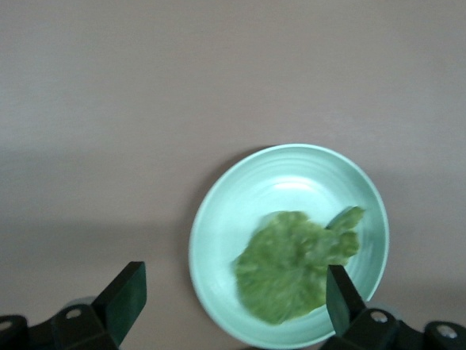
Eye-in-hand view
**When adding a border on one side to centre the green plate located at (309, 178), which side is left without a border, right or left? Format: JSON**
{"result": "left"}

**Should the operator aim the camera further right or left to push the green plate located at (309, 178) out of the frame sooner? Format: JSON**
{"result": "left"}

